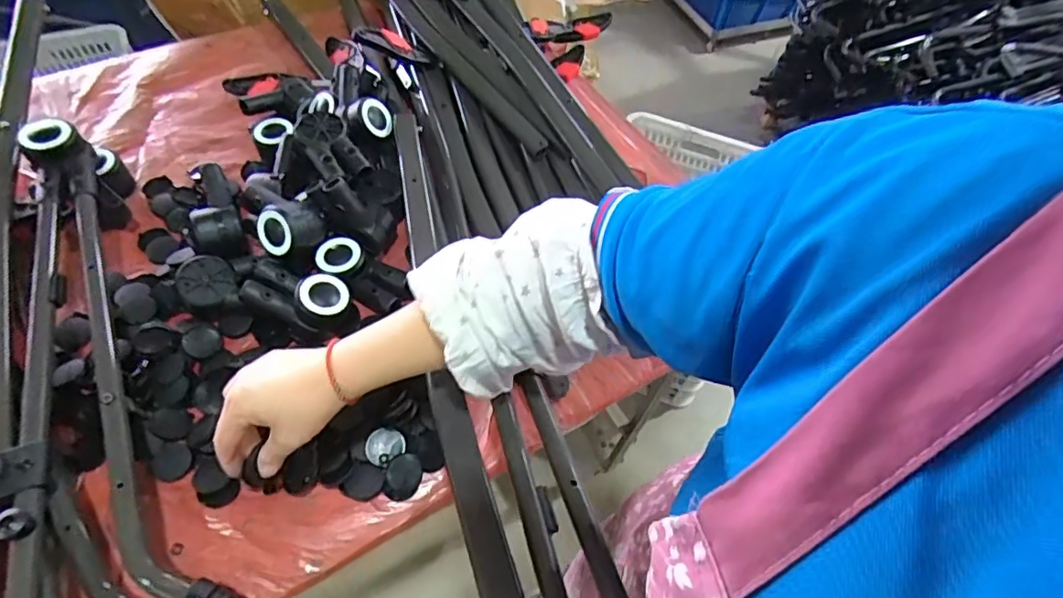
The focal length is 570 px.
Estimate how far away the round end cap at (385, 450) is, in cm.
54.5
